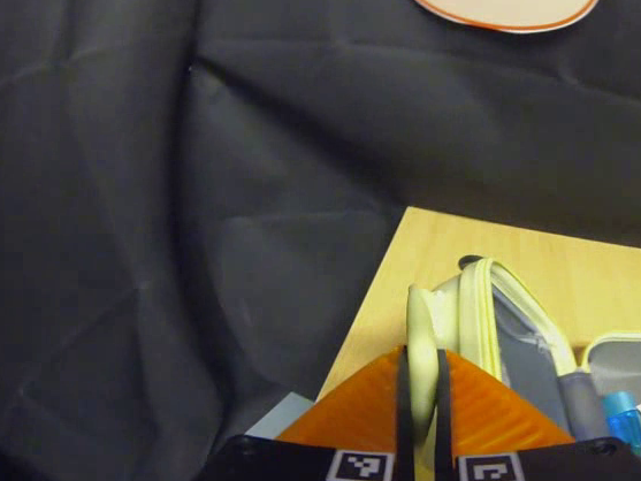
<question>Give me the range from the camera to point [429, 382].</question>
<answer>4.6in</answer>
<question>Range to point [506, 76]?</question>
<answer>15.3in</answer>
<question>What depth would a depth sensor at the camera report for point [610, 307]?</question>
<answer>15.5in</answer>
<question>If I drew a straight line from point [157, 273] to point [429, 382], how long would it be?</question>
<answer>21.9in</answer>
<question>Estimate the true distance between point [610, 307] and point [506, 76].</question>
<answer>16.1in</answer>
